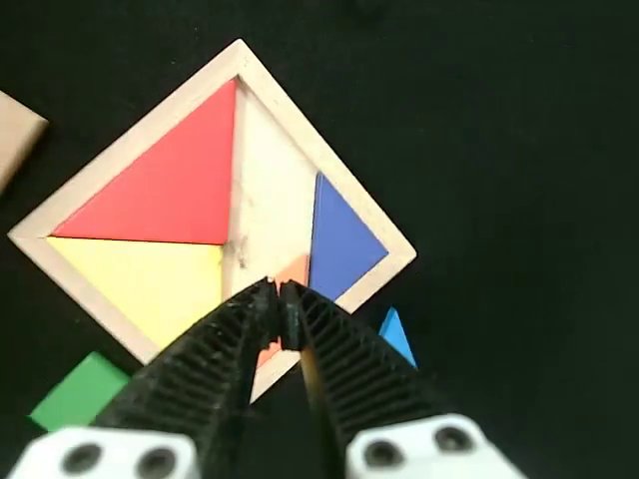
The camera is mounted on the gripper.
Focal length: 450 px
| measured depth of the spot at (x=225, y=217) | 19.8 cm |
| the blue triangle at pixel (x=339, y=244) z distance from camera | 20.7 cm |
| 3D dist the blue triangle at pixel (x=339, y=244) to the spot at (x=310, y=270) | 1.8 cm |
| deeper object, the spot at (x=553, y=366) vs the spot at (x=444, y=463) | the spot at (x=553, y=366) |
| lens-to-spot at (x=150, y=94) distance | 19.1 cm |
